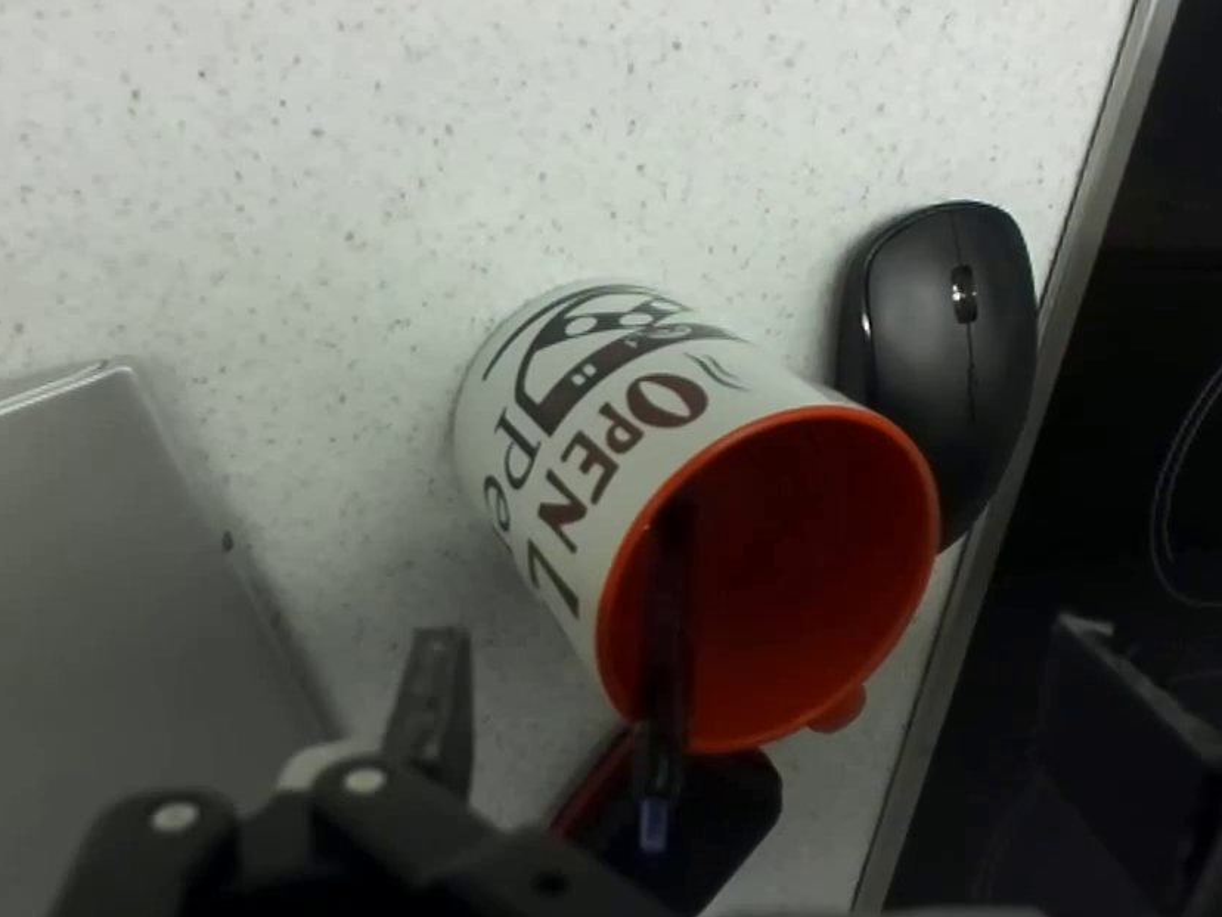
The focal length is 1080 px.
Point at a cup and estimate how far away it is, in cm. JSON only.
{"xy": [629, 411], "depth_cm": 22.3}
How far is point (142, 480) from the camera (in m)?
0.24
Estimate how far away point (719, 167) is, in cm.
28.3
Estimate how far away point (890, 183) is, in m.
0.30
